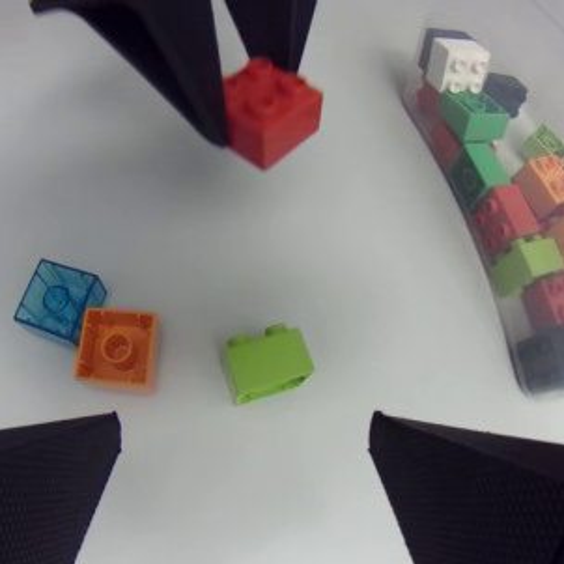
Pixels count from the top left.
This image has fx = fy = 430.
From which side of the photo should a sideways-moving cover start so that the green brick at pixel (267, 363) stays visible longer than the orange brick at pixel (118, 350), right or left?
left
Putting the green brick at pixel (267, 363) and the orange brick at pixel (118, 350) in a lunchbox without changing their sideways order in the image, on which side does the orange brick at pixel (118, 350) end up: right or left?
left
